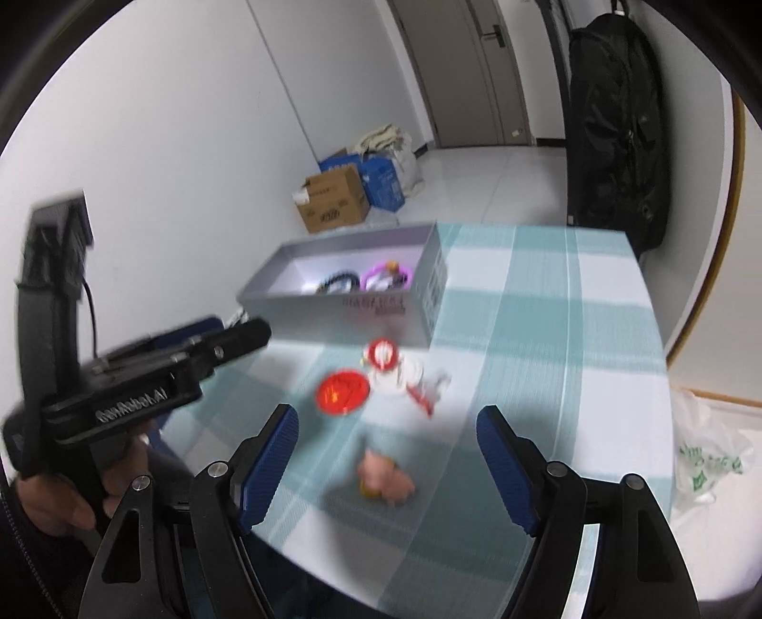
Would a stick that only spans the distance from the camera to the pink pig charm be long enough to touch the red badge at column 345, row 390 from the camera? no
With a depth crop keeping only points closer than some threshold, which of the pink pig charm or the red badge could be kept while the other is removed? the pink pig charm
